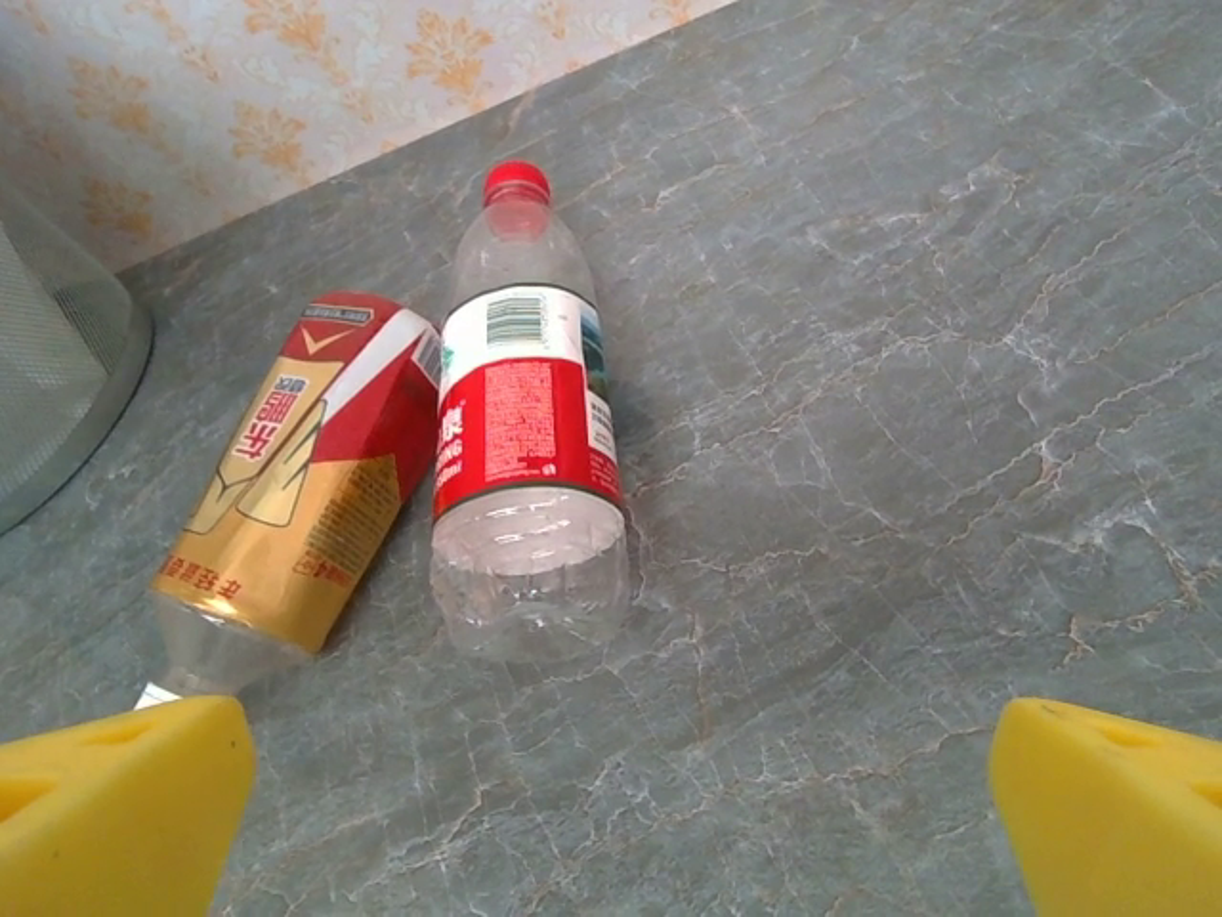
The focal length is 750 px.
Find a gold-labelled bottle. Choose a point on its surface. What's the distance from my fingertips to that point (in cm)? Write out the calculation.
Where the fingertips would meet: pixel (621, 733), depth ≈ 9.3 cm
Gold-labelled bottle: pixel (296, 509), depth ≈ 27.0 cm
Ahead = object depth - fingertip depth = 27.0 - 9.3 = 17.7 cm
Right of the fingertips ≈ -11.7 cm
Down from the fingertips ≈ -1.5 cm
Total distance = √(ahead² + right² + down²) = √(17.7² + (-11.7)² + (-1.5)²) = 21.3 cm
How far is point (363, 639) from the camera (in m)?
0.295
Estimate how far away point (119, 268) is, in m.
0.585
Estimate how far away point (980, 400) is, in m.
0.248
